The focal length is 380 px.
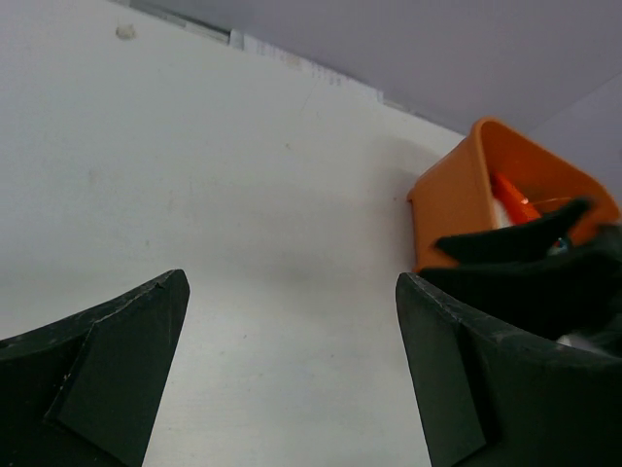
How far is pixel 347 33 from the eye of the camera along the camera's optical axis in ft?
2.128

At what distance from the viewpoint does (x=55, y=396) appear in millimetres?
73

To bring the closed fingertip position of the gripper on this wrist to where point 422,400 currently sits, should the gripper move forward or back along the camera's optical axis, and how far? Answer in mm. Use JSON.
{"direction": "back", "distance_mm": 32}

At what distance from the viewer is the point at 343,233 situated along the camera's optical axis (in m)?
0.556

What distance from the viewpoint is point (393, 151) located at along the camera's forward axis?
693 mm

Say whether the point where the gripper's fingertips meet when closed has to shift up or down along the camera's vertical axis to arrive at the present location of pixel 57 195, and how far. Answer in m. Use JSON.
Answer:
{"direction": "up", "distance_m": 0.060}

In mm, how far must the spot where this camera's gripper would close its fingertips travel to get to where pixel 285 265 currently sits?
339

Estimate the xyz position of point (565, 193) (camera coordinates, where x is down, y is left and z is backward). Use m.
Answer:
(-0.083, -0.492, -0.711)

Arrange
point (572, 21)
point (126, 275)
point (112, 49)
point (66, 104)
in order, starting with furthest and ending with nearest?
1. point (572, 21)
2. point (112, 49)
3. point (66, 104)
4. point (126, 275)

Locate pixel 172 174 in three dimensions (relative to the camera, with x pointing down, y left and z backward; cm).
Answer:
(-7.6, 15.9, -46.1)

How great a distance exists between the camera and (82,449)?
0.273ft

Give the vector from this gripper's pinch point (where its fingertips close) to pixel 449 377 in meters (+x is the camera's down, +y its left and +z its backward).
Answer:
(0.018, -0.042, 0.055)

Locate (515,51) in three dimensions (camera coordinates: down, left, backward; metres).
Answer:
(-0.347, -0.396, -0.704)

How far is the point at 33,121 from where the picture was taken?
405 millimetres

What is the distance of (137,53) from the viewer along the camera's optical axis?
505mm

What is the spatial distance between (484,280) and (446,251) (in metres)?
0.087

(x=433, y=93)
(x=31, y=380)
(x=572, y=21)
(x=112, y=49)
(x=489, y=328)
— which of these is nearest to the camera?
(x=31, y=380)

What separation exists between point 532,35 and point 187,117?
62.1cm

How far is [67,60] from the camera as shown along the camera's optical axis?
452mm

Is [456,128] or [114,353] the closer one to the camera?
[114,353]

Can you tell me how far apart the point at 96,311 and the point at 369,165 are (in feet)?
1.929

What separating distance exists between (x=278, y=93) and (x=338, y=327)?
37.3cm

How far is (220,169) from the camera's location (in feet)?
1.629

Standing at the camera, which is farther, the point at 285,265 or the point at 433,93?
the point at 433,93

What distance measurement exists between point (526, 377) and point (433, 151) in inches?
29.81

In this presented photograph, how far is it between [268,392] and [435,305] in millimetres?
352
